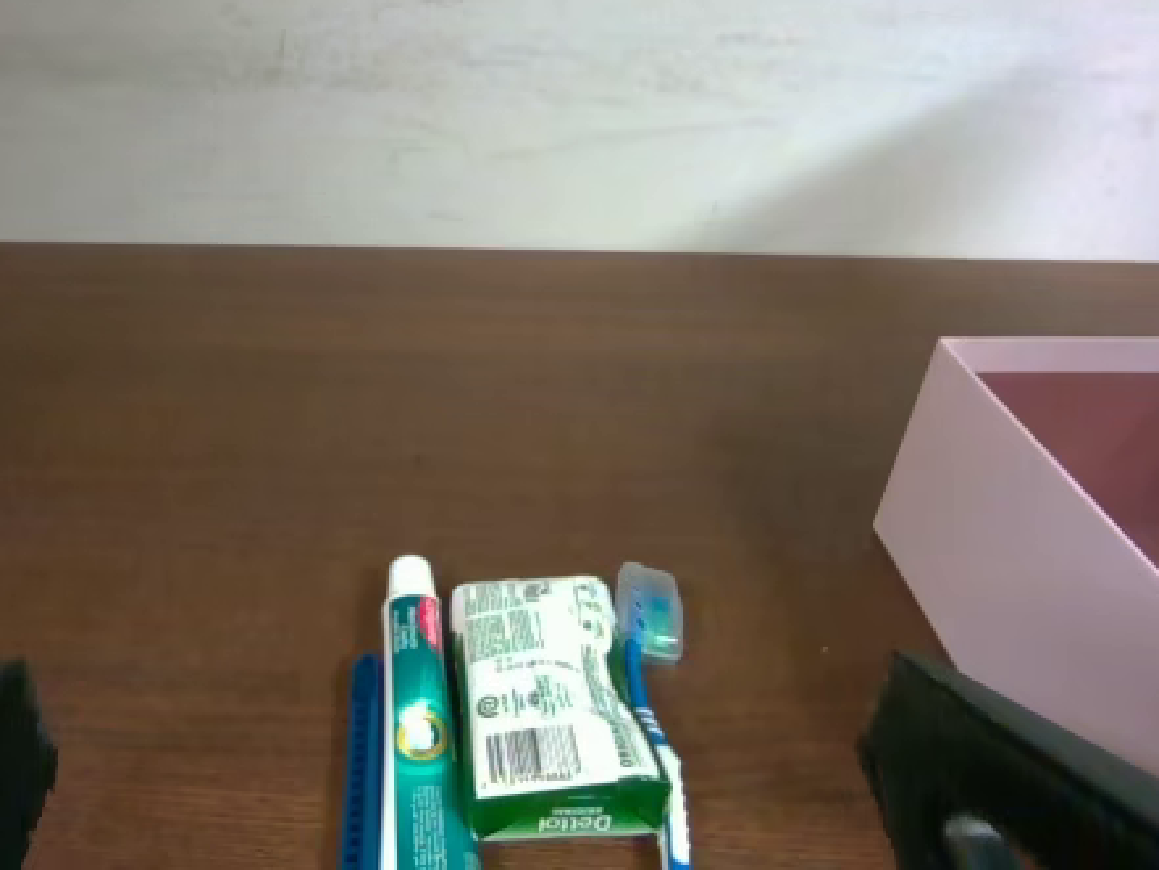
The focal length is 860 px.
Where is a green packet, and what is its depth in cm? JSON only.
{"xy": [563, 779], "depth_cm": 23.4}
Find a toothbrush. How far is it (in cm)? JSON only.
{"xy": [647, 590], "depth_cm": 32.0}
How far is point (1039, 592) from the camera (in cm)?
25.9
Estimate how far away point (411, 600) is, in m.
0.302
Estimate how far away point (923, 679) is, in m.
0.085
